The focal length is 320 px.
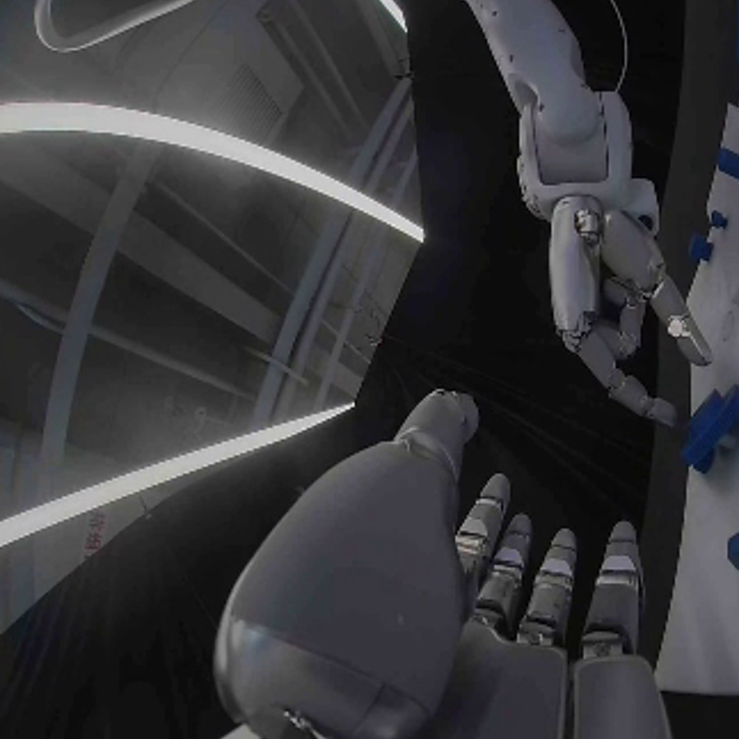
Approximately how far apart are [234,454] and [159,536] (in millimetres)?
828

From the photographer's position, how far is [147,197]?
175.8cm

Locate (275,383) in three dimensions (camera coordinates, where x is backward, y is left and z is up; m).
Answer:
(-2.533, 0.770, -0.077)

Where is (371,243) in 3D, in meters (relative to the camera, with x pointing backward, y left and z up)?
(-3.135, -0.010, 1.025)

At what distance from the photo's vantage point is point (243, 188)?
224.6cm

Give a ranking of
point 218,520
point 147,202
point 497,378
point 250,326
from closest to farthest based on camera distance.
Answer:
point 218,520
point 497,378
point 147,202
point 250,326

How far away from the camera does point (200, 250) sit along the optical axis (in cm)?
210.5

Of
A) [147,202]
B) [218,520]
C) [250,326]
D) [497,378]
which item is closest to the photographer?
[218,520]

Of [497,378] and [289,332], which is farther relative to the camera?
[289,332]

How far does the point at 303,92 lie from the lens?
234.2cm

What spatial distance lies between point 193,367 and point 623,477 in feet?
8.398

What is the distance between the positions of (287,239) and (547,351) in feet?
7.236

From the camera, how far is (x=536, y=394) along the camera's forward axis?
3.618ft

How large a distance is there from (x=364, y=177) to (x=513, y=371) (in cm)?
246.8

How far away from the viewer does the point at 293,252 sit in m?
2.680

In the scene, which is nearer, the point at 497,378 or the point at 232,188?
the point at 497,378

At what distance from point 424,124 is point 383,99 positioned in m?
2.069

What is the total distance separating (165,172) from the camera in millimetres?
1815

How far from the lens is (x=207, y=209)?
2.084 m

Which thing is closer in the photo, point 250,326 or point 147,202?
point 147,202

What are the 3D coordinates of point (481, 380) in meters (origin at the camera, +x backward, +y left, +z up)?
(-1.221, -0.452, -0.030)

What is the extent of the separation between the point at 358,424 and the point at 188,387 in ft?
5.011

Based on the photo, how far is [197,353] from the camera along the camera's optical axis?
217.5cm
